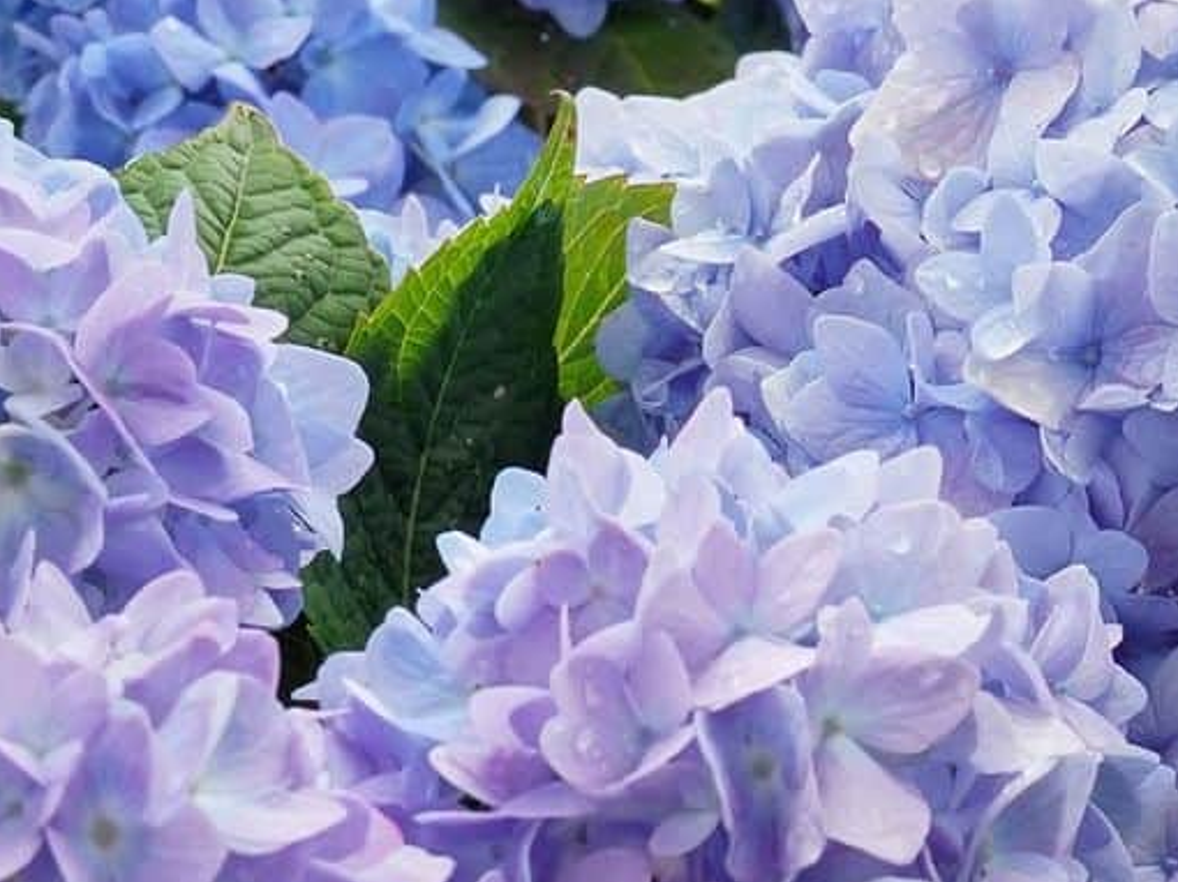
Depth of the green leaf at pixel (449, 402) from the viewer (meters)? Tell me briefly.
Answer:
The green leaf at pixel (449, 402) has a depth from the camera of 0.669 m.
